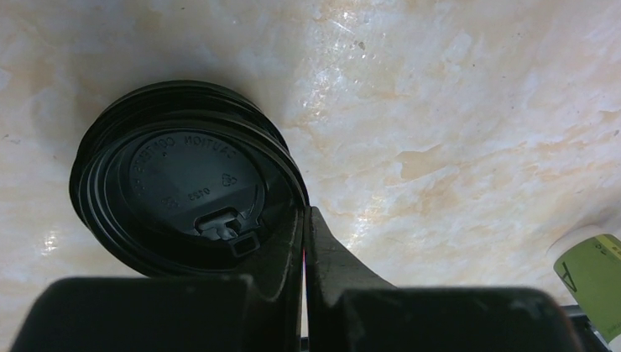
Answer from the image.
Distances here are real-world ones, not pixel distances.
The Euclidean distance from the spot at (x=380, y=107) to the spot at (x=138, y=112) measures 122mm.
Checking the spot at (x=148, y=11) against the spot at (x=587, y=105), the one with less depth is the spot at (x=148, y=11).
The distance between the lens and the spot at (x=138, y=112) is 140mm.
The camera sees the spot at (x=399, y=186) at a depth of 252mm.
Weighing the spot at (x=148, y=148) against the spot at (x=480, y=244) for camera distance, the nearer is the spot at (x=148, y=148).
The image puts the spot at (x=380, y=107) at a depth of 198mm.
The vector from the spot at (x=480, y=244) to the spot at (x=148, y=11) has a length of 333mm.
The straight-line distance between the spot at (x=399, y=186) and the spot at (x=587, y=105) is 138mm.
